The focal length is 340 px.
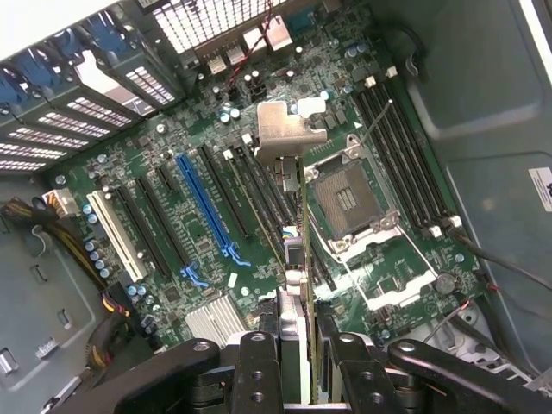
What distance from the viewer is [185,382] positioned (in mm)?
94

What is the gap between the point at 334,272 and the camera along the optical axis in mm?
315

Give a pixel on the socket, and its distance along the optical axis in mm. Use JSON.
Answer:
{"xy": [349, 199], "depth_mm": 308}

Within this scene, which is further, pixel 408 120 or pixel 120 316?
pixel 408 120

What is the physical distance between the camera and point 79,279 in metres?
0.286

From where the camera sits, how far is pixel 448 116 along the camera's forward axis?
10.67 inches

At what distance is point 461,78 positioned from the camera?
0.782 feet

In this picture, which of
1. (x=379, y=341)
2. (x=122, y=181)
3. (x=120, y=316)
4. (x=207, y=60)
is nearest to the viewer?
(x=120, y=316)

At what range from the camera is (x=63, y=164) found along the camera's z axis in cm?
29.7

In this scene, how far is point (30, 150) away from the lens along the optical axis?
0.242m

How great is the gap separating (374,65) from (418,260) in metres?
0.182

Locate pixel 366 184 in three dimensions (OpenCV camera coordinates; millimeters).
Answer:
(83, -25, 308)

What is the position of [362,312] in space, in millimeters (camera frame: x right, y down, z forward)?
(83, 96, 320)

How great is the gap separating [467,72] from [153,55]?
8.15 inches

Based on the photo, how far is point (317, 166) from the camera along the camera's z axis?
11.97 inches

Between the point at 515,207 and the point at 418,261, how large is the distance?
3.88 inches

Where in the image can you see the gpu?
(298, 216)

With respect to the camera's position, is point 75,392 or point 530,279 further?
point 530,279

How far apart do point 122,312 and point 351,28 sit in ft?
1.005
